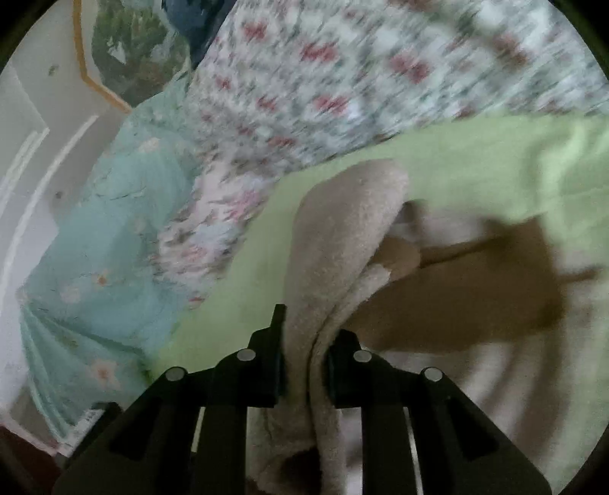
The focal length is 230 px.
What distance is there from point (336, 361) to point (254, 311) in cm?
31.8

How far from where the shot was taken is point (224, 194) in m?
0.552

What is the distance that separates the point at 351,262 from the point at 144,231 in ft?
2.104

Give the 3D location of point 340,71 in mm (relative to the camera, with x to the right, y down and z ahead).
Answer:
(54, -250, 249)

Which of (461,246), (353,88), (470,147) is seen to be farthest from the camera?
(353,88)

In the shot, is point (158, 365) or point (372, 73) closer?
point (372, 73)

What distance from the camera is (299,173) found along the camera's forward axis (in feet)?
1.565

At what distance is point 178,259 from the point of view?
1.881 ft

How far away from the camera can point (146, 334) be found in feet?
1.784

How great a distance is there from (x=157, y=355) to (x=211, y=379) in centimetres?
68.4

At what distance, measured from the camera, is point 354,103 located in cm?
29.9

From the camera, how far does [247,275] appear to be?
461mm

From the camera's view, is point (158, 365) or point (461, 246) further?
point (158, 365)

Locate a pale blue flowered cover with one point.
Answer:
[99, 244]

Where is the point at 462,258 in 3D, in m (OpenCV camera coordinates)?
(0.140, 0.006, 0.168)

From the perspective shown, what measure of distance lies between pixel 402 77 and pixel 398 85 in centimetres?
1.5

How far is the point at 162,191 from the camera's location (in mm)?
550

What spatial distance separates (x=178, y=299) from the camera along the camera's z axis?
62.9 cm
